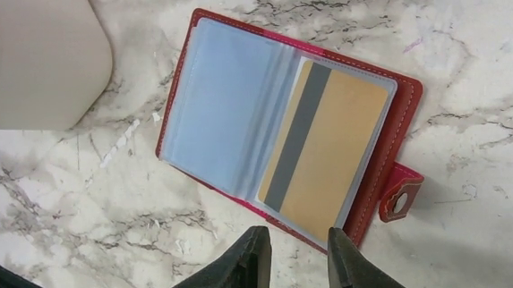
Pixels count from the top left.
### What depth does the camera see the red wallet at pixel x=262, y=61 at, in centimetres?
22.1 centimetres

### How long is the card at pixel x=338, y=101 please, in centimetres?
8.7 centimetres

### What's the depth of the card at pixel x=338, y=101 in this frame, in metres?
0.201 metres

